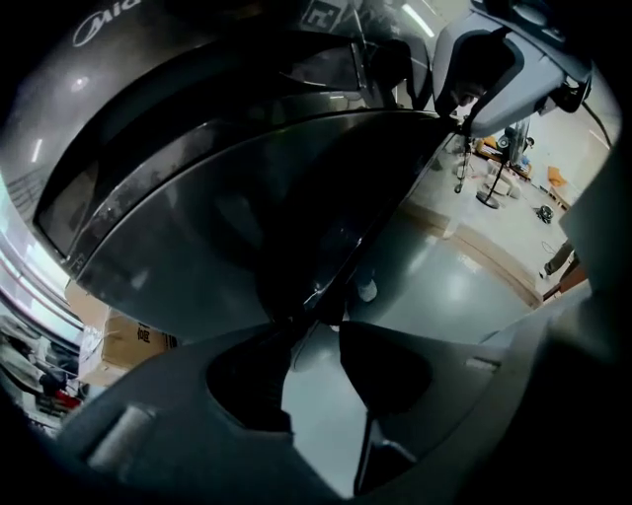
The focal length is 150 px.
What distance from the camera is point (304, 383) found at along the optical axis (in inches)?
19.62

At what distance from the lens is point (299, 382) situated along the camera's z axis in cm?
50.3

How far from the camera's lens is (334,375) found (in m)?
0.509
